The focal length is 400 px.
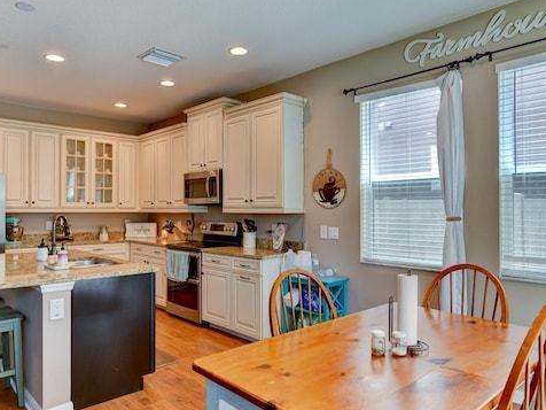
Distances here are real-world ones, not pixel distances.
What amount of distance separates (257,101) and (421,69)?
5.17ft

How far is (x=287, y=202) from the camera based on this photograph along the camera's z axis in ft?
13.0

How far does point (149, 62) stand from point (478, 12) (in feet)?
8.89

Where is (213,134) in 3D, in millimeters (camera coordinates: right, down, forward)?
(-689, -806, 4622)

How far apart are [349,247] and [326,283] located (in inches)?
16.2

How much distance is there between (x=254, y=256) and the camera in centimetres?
380

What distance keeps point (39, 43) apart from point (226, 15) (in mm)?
1620

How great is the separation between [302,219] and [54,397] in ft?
8.58

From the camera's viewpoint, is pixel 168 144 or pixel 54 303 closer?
pixel 54 303

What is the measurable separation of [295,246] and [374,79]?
1.74 m

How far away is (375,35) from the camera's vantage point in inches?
130

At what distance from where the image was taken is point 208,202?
4.73 metres

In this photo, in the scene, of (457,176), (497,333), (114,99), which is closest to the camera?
(497,333)

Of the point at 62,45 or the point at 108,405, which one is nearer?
the point at 108,405

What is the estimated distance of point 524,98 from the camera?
278 cm

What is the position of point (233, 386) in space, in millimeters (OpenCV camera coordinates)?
(-124, 563, 1228)

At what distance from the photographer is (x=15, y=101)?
495 centimetres

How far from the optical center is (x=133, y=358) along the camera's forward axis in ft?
9.02

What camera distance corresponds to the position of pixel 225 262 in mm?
4125

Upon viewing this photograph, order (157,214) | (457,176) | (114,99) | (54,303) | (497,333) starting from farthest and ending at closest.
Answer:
(157,214), (114,99), (457,176), (54,303), (497,333)

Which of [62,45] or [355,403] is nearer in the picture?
[355,403]

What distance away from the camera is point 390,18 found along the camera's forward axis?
119 inches

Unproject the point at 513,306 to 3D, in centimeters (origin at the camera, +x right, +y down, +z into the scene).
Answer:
(161, 68, 280)
